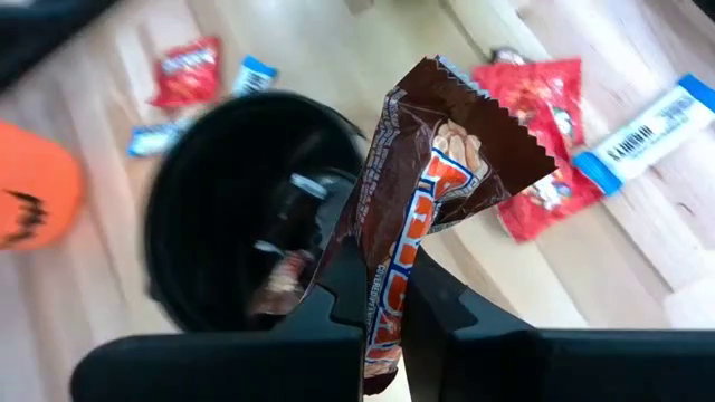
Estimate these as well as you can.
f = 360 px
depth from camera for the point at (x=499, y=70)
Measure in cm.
Approximately 26.0 cm

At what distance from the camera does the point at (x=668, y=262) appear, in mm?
Approximately 238 mm

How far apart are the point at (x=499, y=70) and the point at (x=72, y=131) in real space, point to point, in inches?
Approximately 18.0 in

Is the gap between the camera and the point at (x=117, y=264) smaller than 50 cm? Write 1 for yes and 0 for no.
1

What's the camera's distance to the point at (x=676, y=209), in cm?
Approximately 24.2 cm

